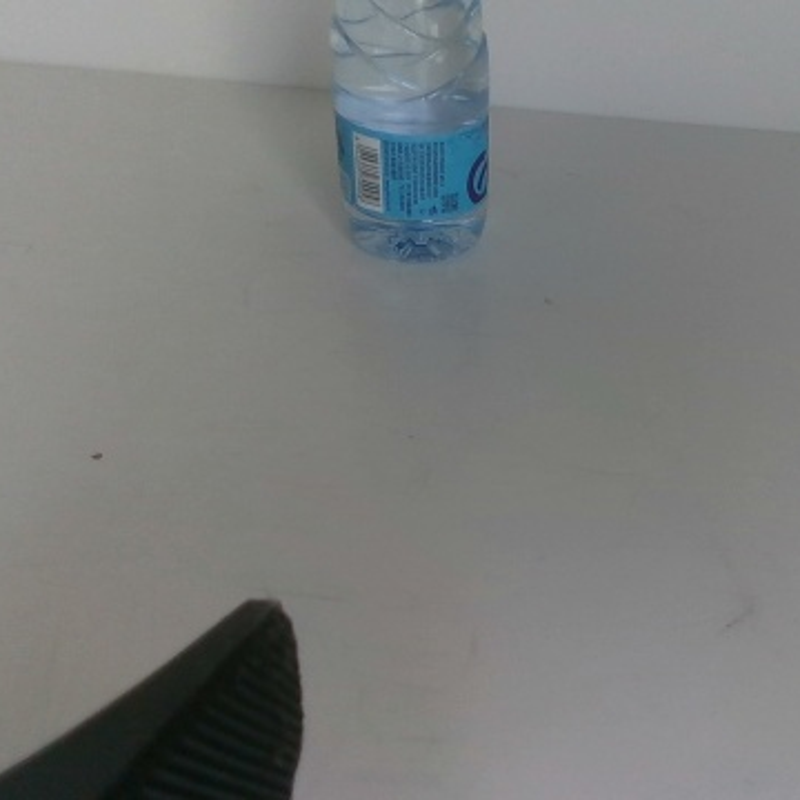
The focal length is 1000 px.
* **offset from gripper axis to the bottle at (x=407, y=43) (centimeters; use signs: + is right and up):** -6.2, 6.9
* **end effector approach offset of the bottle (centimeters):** 32.8
